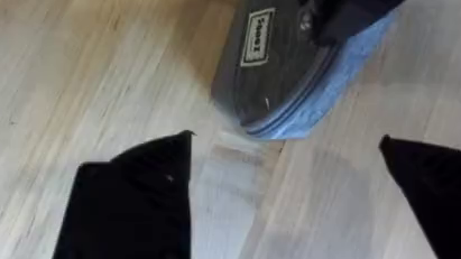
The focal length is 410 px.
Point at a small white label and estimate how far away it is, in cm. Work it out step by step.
Location: (256, 46)
Edges: (253, 65), (261, 10)
Apparent span = sqrt((261 - 253)**2 + (65 - 10)**2) = 56 px
Actual span ~ 3.7 cm
Distance = focal length * actual span / apparent span = 410 * 3.7 / 56 = 27.1 cm
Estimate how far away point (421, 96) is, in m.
0.31
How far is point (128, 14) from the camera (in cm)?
30.4
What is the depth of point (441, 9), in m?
0.32
